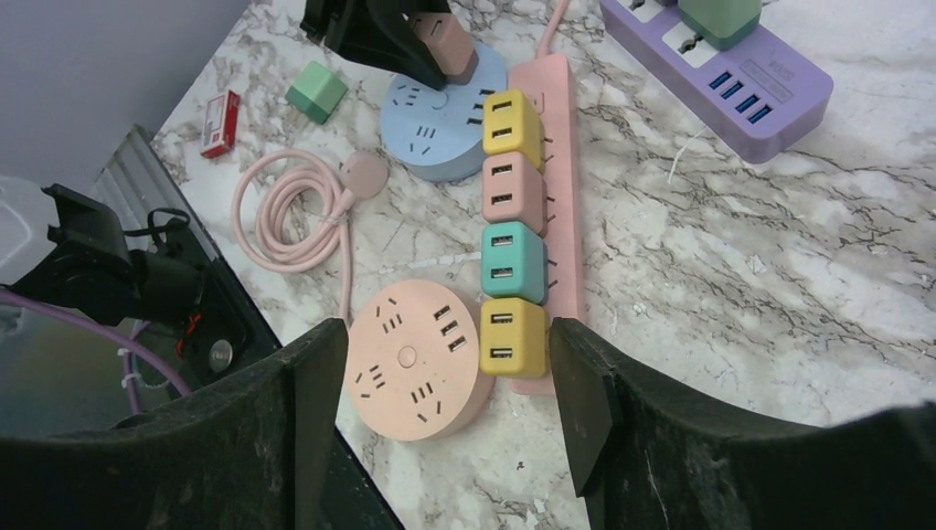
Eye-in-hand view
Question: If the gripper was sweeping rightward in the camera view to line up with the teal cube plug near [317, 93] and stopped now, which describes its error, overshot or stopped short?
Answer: overshot

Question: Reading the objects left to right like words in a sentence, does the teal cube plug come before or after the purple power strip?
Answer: before

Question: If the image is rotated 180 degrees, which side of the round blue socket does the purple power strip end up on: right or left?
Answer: left

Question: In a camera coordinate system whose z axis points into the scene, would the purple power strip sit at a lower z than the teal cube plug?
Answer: yes

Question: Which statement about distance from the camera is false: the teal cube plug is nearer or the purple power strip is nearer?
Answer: the teal cube plug is nearer

